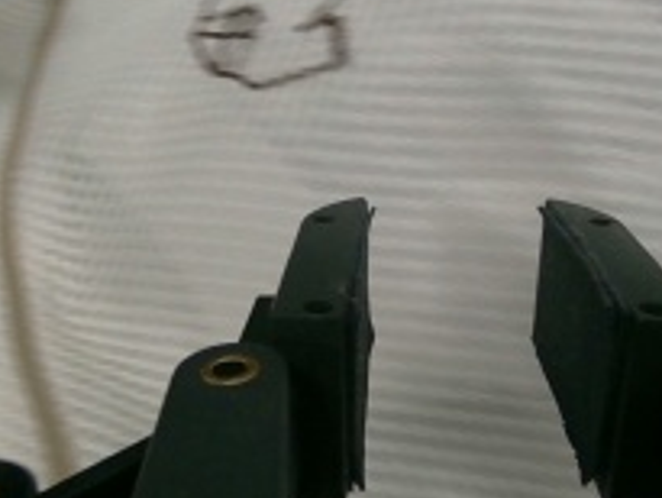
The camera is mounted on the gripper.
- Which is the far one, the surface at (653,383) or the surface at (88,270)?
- The surface at (88,270)
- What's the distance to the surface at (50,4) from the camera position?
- About 11.3 inches
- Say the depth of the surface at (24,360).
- About 7.3 inches
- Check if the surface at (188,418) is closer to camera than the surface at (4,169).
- Yes
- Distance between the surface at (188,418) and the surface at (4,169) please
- About 7.5 inches
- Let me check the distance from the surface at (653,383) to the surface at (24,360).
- About 6.3 inches
